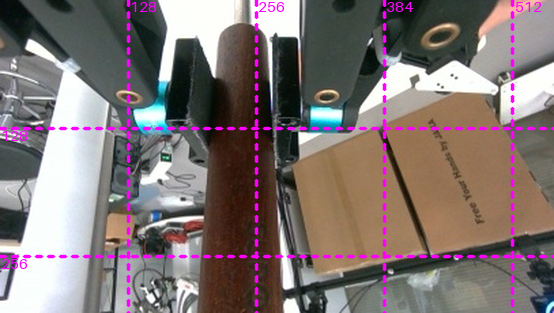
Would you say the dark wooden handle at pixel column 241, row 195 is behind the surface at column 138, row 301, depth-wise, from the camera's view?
No.
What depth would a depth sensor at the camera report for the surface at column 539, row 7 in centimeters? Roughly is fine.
143cm.
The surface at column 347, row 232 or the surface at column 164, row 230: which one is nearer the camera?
The surface at column 347, row 232.
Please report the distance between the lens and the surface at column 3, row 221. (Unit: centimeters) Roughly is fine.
235cm.
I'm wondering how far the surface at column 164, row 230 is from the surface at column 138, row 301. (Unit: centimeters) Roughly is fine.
78cm.
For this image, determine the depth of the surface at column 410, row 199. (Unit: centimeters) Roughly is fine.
202cm.
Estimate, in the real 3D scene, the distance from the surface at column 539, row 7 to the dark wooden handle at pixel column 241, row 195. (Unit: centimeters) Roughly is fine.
201cm.
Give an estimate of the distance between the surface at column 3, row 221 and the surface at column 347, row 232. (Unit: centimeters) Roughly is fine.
269cm.
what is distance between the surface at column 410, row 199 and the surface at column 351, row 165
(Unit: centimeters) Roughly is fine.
46cm.
